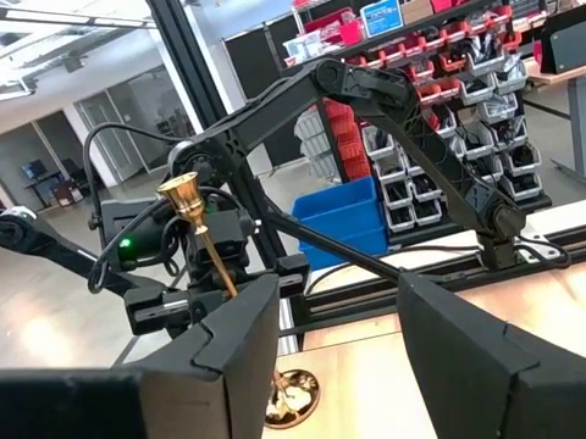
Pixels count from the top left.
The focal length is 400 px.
Question: In this picture, how far from the camera is the spot at pixel (349,137)?
a) 2.61 meters b) 4.27 meters c) 1.60 meters d) 0.97 meters
Answer: a

Question: the depth at the spot at pixel (42,195)?
a) 7.68 meters b) 5.37 meters c) 3.75 meters
Answer: b

Question: How far is the spot at pixel (114,327) from me, looking through this camera?
a) 2.79 meters b) 5.88 meters
Answer: a

